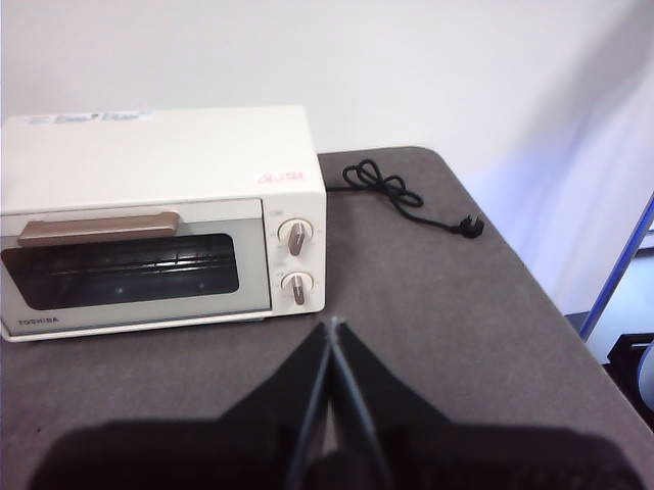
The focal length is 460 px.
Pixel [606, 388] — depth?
52.8 centimeters

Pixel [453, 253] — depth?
70.2 centimeters

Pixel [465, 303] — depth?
62.1 centimeters

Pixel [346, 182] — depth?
84.5 centimeters

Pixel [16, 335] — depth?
51.1 centimeters

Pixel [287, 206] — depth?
45.9 centimeters

